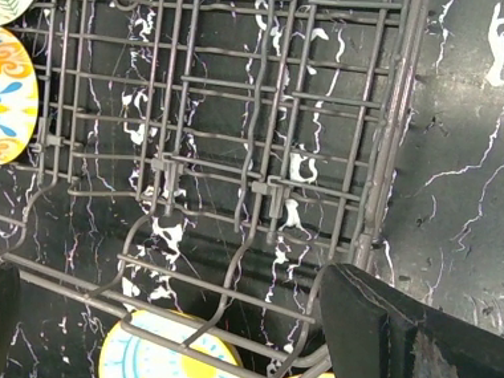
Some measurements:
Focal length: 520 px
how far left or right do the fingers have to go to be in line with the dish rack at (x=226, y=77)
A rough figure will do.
3 cm right.
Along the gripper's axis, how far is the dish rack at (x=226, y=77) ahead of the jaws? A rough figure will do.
About 23 cm.
